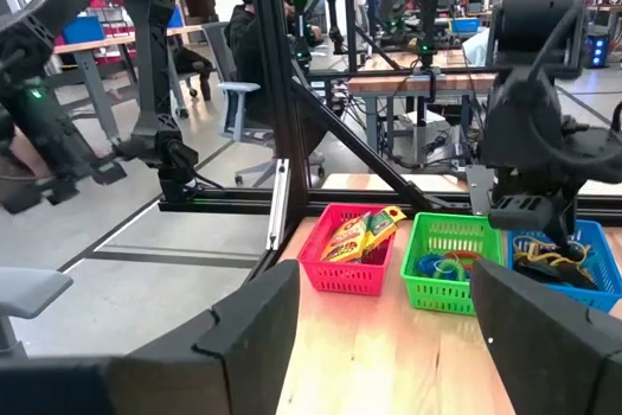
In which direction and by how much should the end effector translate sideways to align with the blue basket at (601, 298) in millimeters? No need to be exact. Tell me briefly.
241 mm right.

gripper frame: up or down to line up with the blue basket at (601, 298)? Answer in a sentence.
It's down in the gripper's frame.

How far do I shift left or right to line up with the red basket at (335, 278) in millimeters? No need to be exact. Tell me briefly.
Approximately 34 mm left.

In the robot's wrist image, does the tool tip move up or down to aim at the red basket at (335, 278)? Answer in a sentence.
That's a move down.

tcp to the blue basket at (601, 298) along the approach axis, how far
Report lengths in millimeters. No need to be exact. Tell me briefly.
About 239 mm.

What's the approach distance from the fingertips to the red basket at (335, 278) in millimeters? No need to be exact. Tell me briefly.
329 mm in the pointing direction.

